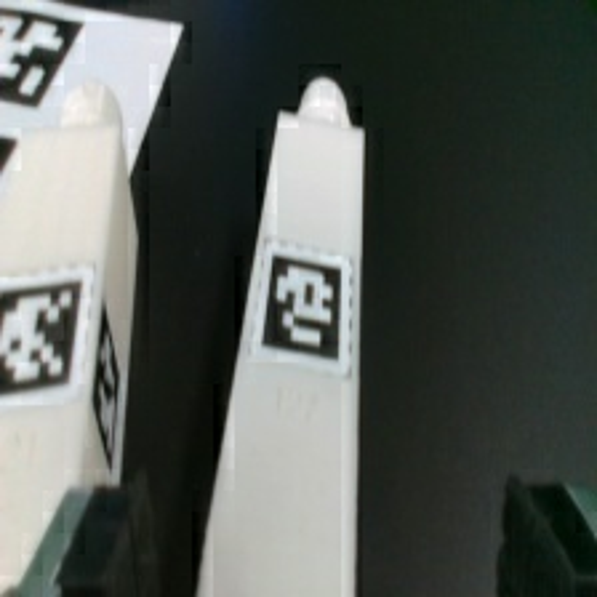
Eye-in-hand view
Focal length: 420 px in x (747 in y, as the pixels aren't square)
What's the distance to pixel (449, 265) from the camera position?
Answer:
It's 16.7 cm away.
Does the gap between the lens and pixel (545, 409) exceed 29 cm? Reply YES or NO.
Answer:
NO
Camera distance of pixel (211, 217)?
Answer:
Looks like 16.9 cm.
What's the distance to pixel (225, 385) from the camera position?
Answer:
It's roughly 13.6 cm from the lens.
